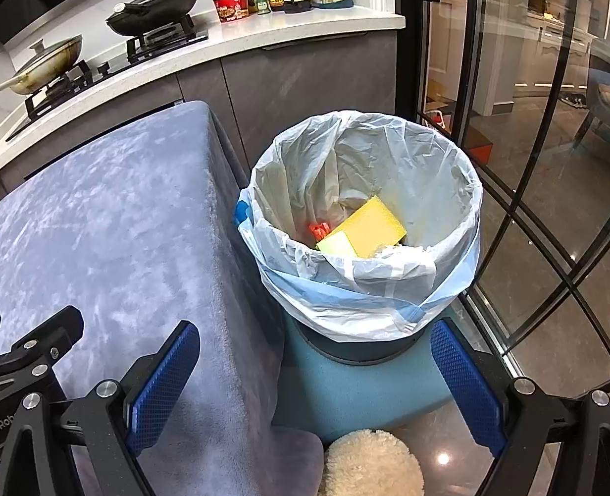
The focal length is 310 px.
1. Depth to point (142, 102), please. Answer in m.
0.659
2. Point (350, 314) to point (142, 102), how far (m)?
0.749
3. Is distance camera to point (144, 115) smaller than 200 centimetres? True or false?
true
